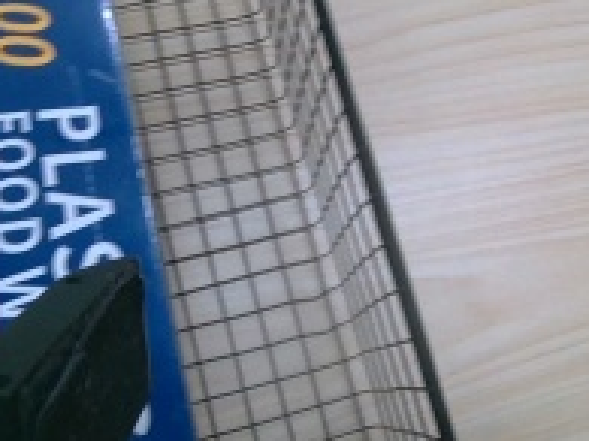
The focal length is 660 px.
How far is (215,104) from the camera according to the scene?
10.05 inches

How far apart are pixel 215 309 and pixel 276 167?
5.9 centimetres

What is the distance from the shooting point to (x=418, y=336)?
0.524 ft

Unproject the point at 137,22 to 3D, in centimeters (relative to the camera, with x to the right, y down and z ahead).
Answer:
(-6.1, -7.7, 25.9)

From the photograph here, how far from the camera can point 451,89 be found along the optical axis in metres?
0.272

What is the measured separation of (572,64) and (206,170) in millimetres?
165

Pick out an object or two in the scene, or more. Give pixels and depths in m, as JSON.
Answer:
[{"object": "box", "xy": [52, 237], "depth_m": 0.145}]

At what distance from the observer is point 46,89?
0.519 ft

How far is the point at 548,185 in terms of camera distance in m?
0.267

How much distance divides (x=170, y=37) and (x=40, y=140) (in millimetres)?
120

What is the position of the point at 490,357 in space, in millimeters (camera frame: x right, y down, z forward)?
(75, 52, 244)

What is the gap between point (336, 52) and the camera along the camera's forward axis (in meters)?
0.180

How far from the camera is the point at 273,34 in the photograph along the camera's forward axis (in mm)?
265

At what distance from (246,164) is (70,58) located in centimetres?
9.8

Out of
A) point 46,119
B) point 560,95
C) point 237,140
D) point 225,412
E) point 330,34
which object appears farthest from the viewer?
point 560,95

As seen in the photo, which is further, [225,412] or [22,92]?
[225,412]

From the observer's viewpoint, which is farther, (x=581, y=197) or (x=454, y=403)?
(x=581, y=197)

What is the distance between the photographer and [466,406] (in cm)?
23.8
